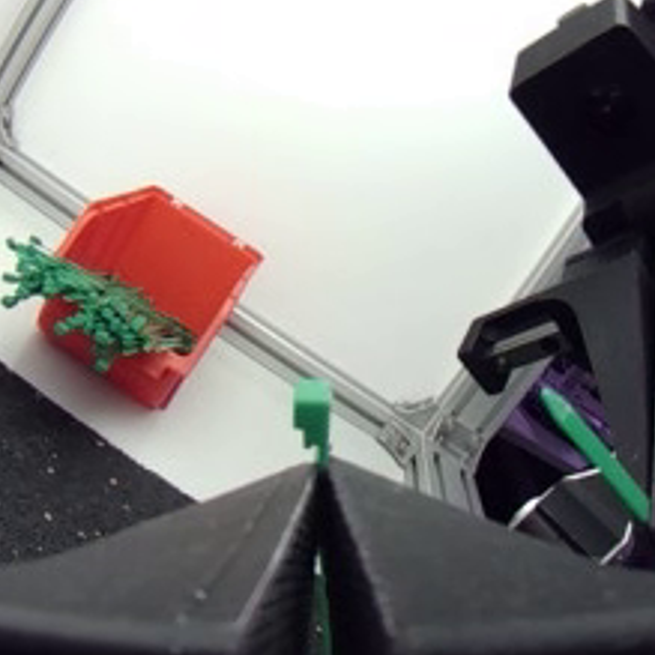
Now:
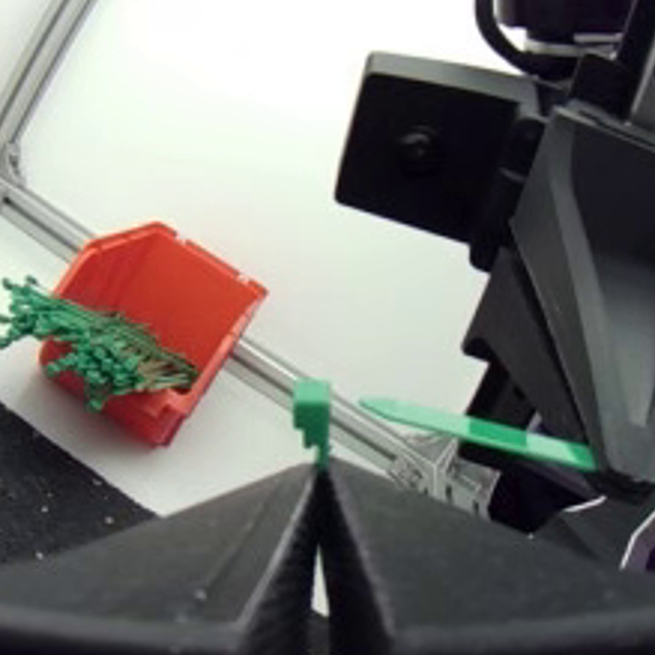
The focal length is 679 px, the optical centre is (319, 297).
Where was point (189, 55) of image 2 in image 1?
[188, 21]
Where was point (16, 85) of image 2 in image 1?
[11, 47]
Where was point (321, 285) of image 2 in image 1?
[315, 253]
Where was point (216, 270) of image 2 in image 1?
[212, 235]
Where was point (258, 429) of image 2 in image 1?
[250, 393]
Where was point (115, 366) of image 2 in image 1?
[122, 326]
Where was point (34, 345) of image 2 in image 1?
[37, 305]
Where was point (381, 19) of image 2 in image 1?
out of view
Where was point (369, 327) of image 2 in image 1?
[360, 295]
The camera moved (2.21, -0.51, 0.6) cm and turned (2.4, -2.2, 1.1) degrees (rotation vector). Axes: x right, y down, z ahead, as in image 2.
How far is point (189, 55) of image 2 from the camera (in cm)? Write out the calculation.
In image 1: (188, 21)
Lens distortion: too large to triangulate
Estimated depth ~ 78.5 cm
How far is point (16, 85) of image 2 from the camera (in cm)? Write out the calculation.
In image 1: (11, 47)
Lens distortion: too large to triangulate
Estimated depth ~ 78.3 cm
